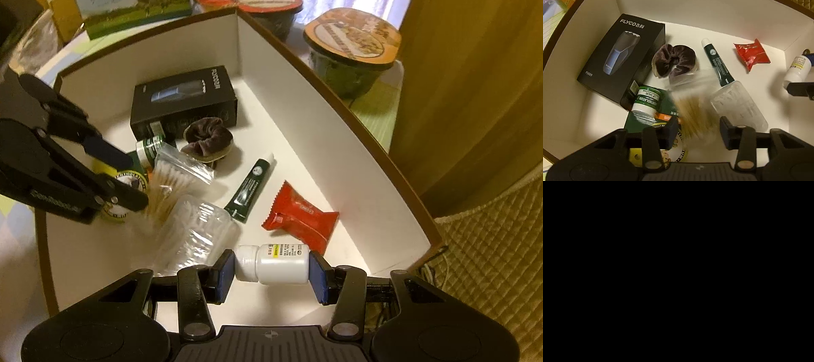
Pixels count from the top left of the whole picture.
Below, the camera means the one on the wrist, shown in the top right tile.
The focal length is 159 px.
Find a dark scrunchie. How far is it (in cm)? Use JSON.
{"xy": [675, 60], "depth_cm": 21.3}
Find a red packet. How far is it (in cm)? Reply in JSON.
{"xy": [753, 53], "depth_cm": 24.5}
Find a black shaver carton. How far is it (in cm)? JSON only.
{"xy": [618, 58], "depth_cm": 18.4}
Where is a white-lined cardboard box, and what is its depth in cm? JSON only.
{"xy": [724, 3], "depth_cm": 21.5}
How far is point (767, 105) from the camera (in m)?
0.24
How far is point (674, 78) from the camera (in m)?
0.21
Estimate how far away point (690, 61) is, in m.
0.21
